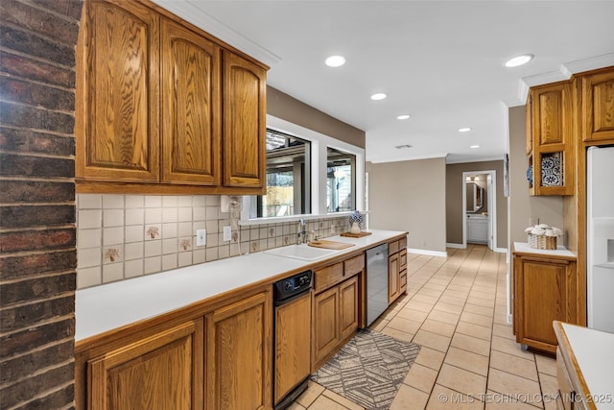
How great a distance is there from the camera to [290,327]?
1.79 m

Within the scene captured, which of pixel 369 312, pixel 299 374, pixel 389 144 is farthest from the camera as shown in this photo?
pixel 389 144

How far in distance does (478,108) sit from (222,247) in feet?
10.6

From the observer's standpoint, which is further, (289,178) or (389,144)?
(389,144)

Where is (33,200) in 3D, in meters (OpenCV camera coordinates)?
(-0.69, -0.01, 0.69)

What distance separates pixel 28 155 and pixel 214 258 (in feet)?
4.77

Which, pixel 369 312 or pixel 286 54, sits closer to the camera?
pixel 286 54

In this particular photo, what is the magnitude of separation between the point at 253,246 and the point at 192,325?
1.15 meters

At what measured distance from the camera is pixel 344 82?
2.50 m

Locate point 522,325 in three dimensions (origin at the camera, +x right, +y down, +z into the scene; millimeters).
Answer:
(1876, 1053, 2400)

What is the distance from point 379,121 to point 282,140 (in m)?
1.53

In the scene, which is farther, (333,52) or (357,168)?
(357,168)

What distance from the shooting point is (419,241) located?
21.8 ft

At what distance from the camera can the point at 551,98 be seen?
2.44m

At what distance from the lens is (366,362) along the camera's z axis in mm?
2289

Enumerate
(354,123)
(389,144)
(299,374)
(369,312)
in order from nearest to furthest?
(299,374) < (369,312) < (354,123) < (389,144)

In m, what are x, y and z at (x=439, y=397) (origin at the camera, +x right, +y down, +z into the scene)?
(0.91, 1.31, 1.89)

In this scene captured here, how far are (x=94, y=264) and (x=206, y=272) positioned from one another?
0.58 metres

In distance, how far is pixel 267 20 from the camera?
5.42 feet

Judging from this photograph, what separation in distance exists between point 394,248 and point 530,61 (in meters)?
2.17

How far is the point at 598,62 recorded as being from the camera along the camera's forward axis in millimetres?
2109

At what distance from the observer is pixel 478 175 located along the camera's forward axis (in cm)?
780

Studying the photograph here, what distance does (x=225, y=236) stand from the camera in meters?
2.13
